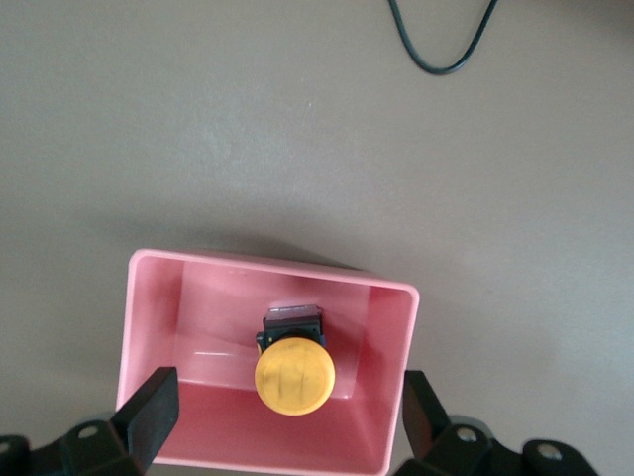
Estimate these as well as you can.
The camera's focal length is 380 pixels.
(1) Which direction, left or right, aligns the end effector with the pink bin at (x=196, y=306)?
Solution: Left, as far as I can tell.
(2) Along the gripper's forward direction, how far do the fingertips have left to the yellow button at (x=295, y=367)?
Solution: 1.9cm ahead.
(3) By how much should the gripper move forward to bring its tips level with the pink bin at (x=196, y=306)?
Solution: Still 9.3cm.
